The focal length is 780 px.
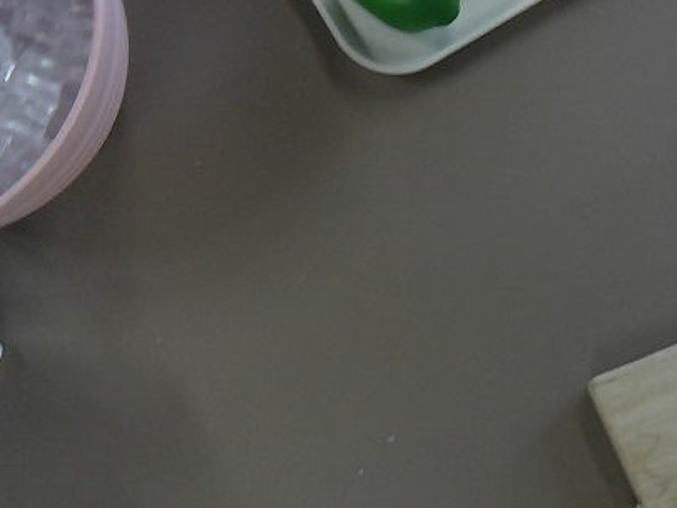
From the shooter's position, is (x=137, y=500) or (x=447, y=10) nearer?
(x=447, y=10)

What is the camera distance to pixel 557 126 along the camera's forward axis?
37.8 cm

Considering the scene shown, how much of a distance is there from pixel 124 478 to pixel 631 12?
0.345 metres

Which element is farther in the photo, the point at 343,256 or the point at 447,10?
the point at 343,256

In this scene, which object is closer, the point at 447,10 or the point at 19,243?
the point at 447,10

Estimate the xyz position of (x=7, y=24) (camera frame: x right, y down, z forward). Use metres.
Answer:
(-0.151, -0.106, 0.371)

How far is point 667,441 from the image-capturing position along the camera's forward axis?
1.134ft

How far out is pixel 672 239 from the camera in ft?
1.200

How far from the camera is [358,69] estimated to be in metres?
0.397

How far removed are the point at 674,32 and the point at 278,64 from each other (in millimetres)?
201

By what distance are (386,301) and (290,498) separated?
0.353 ft

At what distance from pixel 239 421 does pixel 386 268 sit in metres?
0.106

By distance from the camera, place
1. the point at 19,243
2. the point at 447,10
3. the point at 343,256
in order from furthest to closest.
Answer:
the point at 19,243 > the point at 343,256 > the point at 447,10

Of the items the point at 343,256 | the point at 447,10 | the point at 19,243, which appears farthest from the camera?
the point at 19,243

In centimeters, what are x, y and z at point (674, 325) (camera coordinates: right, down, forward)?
(16.2, 3.5, 36.3)

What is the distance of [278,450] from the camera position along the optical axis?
39.2 centimetres

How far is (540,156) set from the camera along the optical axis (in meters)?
0.379

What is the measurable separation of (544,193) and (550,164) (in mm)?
15

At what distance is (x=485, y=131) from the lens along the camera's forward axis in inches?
15.13

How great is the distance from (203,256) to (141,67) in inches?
4.14

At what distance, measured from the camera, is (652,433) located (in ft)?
1.138

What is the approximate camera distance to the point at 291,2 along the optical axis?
40.5 cm

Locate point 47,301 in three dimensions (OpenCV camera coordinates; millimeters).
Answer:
(-148, 24, 416)
